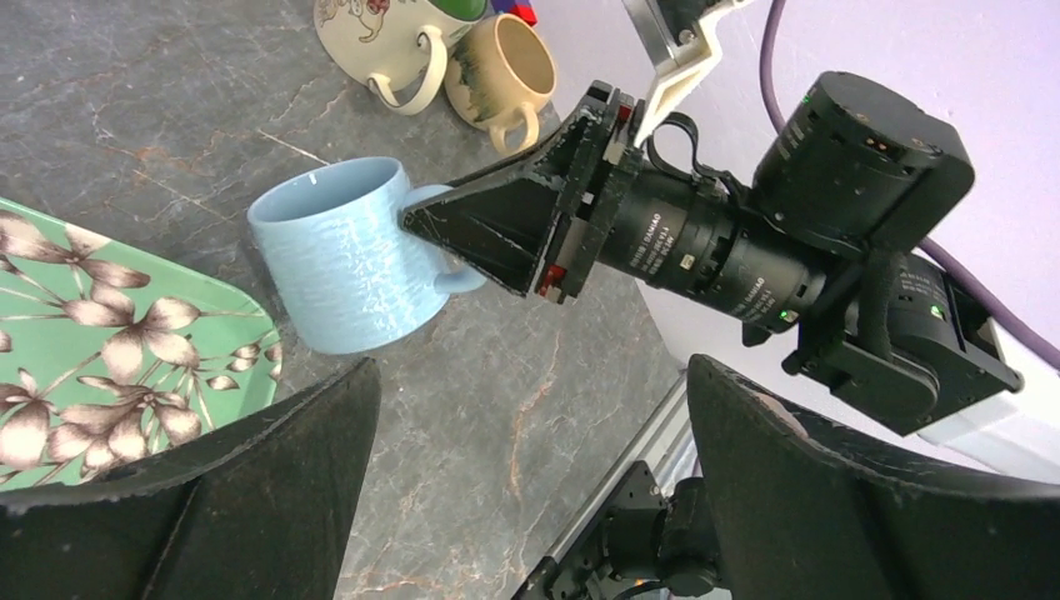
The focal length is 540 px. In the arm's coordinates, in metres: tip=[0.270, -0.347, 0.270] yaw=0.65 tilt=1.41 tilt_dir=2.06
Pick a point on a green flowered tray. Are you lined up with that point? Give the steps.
Green flowered tray: pixel (141, 344)
Going straight down, the gripper lands at: (226, 475)
Gap right in the image ≈ -0.060 m
Gap up in the image ≈ 0.063 m
Image right, in the arm's axes = (cos(yaw), sin(yaw)) = (cos(0.65), sin(0.65)) = (0.796, 0.605)
Image up, in the arm's axes = (-sin(yaw), cos(yaw)) = (-0.605, 0.796)
Move = gap right × image right + gap up × image up = -0.060 × (0.796, 0.605) + 0.063 × (-0.605, 0.796) = (-0.086, 0.014) m
New position = tip + move = (0.270, -0.347) + (-0.086, 0.014) = (0.184, -0.333) m
Length of the move = √((-0.086)² + 0.014²) = 0.087 m
Lined up (within 0.02 m)? 0.087 ≥ 0.02, so no
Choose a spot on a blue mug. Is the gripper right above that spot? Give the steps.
Blue mug: pixel (365, 281)
Going straight down, the gripper lands at: (226, 475)
Gap right in the image ≈ 0.014 m
Gap up in the image ≈ 0.088 m
Image right, in the arm's axes = (cos(yaw), sin(yaw)) = (cos(0.65), sin(0.65)) = (0.796, 0.605)
Image up, in the arm's axes = (-sin(yaw), cos(yaw)) = (-0.605, 0.796)
Move = gap right × image right + gap up × image up = 0.014 × (0.796, 0.605) + 0.088 × (-0.605, 0.796) = (-0.042, 0.079) m
New position = tip + move = (0.270, -0.347) + (-0.042, 0.079) = (0.228, -0.268) m
Length of the move = √((-0.042)² + 0.079²) = 0.089 m
Lined up (within 0.02 m)? 0.089 ≥ 0.02, so no
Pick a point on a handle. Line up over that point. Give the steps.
Handle: pixel (429, 38)
Going straight down, the gripper lands at: (226, 475)
Gap right in the image ≈ 0.039 m
Gap up in the image ≈ 0.314 m
Image right, in the arm's axes = (cos(yaw), sin(yaw)) = (cos(0.65), sin(0.65)) = (0.796, 0.605)
Image up, in the arm's axes = (-sin(yaw), cos(yaw)) = (-0.605, 0.796)
Move = gap right × image right + gap up × image up = 0.039 × (0.796, 0.605) + 0.314 × (-0.605, 0.796) = (-0.159, 0.274) m
New position = tip + move = (0.270, -0.347) + (-0.159, 0.274) = (0.111, -0.073) m
Length of the move = √((-0.159)² + 0.274²) = 0.317 m
Already lined up (within 0.02 m)? 0.317 ≥ 0.02, so no
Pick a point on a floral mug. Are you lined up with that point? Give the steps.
Floral mug: pixel (388, 38)
Going straight down, the gripper lands at: (226, 475)
Gap right in the image ≈ 0.021 m
Gap up in the image ≈ 0.328 m
Image right, in the arm's axes = (cos(yaw), sin(yaw)) = (cos(0.65), sin(0.65)) = (0.796, 0.605)
Image up, in the arm's axes = (-sin(yaw), cos(yaw)) = (-0.605, 0.796)
Move = gap right × image right + gap up × image up = 0.021 × (0.796, 0.605) + 0.328 × (-0.605, 0.796) = (-0.182, 0.274) m
New position = tip + move = (0.270, -0.347) + (-0.182, 0.274) = (0.088, -0.073) m
Length of the move = √((-0.182)² + 0.274²) = 0.329 m
Lined up (within 0.02 m)? 0.329 ≥ 0.02, so no
